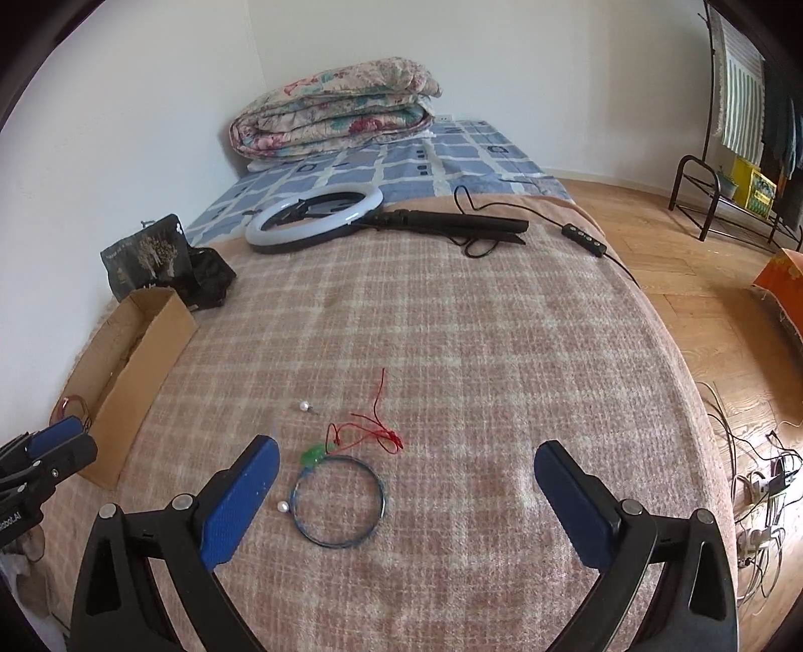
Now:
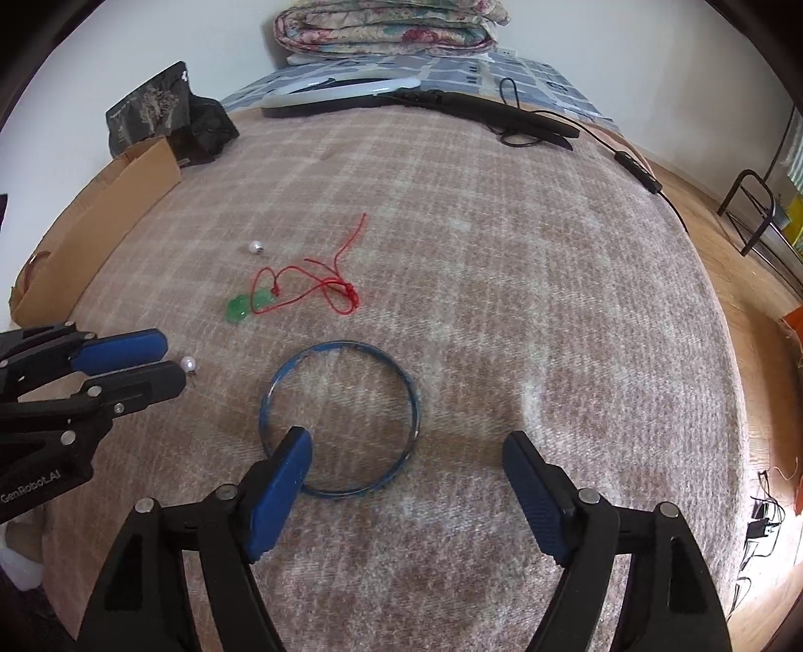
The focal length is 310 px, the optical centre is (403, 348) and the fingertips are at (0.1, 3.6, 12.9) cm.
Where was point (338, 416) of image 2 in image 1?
[406, 519]
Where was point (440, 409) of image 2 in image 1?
[469, 498]
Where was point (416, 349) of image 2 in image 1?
[446, 466]
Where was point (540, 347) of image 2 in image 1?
[525, 443]
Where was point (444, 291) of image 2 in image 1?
[454, 421]
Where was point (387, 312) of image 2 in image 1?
[421, 445]
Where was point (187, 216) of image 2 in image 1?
[223, 372]
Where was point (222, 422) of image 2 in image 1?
[325, 539]
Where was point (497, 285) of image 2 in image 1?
[488, 407]
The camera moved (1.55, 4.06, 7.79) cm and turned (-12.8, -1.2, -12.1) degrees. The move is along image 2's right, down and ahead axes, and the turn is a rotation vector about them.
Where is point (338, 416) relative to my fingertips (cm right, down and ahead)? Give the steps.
In image 1: (406, 519)
Lens distortion: too large to triangulate
Depth: about 13.0 cm
Right of the camera: about -2.8 cm
Down from the camera: about 3.0 cm
Offset = (right, down, depth) - fingertips = (-2.8, 3.0, 13.0) - (0.1, 3.6, 12.9) = (-2.9, -0.6, 0.1) cm
Would the fingertips close on that exact spot? maybe
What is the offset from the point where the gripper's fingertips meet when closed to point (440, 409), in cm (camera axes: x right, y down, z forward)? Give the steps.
In image 1: (469, 498)
Lens distortion: too large to triangulate
Depth: about 13.0 cm
Right of the camera = (x - centre x) * depth / focal length = (440 - 403) * 13.0 / 310 = 1.6 cm
Down from the camera = (y - centre y) * depth / focal length = (409 - 348) * 13.0 / 310 = 2.6 cm
Offset = (right, down, depth) - fingertips = (1.6, 2.6, 13.0) - (0.1, 3.6, 12.9) = (1.5, -1.0, 0.1) cm
Would the fingertips close on that exact spot? maybe
